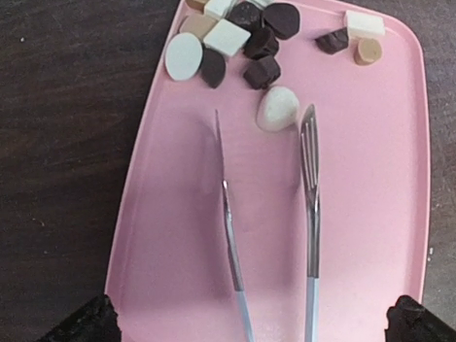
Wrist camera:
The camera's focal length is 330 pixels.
Query: Along the approach direction, how far must the gripper still advance to reach the dark chocolate at (262,72), in m? Leave out the unit.
Result: 0.169
Query: What vertical jog, in the gripper's own frame, puts the fingertips in line with the dark chocolate at (262,72), in m?
Result: 0.042 up
Query: How far ahead of the fingertips is the pink tray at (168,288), measured along the gripper's pointing direction, in m? Leave out the unit.
Result: 0.081
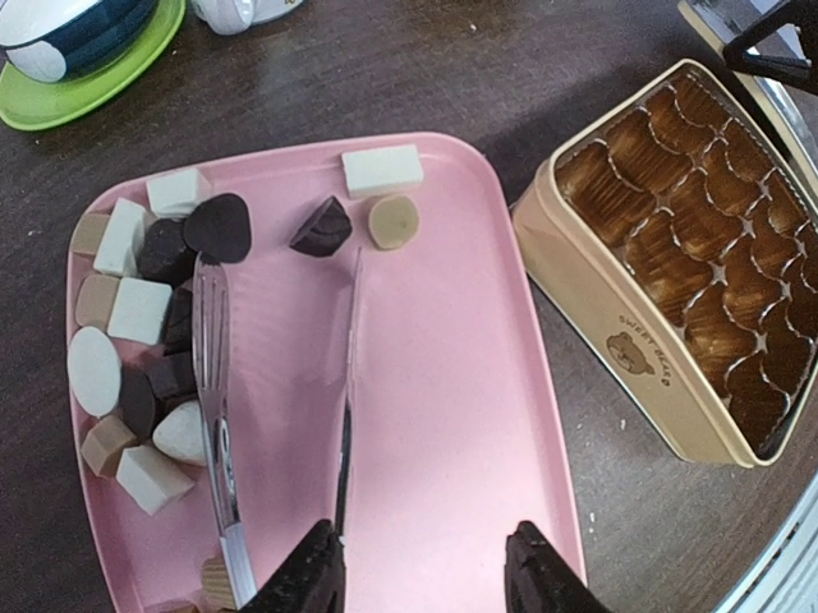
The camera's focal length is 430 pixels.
Query: Along the approach direction, how far must the gripper still advance to reach the gold tin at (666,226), in m? Leave out the unit.
Result: 0.115
Query: What vertical jog, in the gripper's own frame, puts the fingertips in line with the gold tin, in m?
Result: 0.054 up
Query: How far ahead of the fingertips is the pink tray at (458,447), measured along the gripper's pointing direction, in m? Leave out the unit.
Result: 0.083
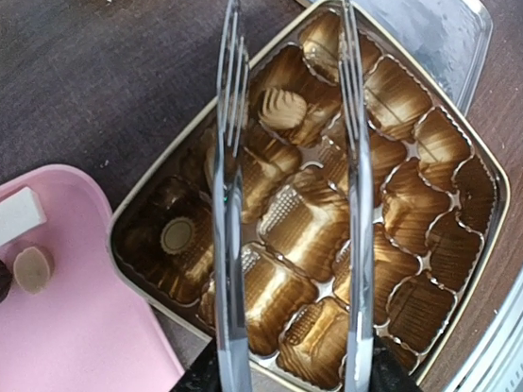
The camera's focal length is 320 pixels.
Query: Along the approach direction, how far must the gripper still advance to reach the cream-white oval chocolate at (282,110), in m? Leave out the unit.
Result: 0.096
Query: What vertical jog, in the gripper's own frame, puts the fingertips in line with the pink tray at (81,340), in m?
Result: 0.055 down
Query: How far ahead of the fingertips is the pink tray, measured along the gripper's pointing direction, in m? Leave out the unit.
Result: 0.027
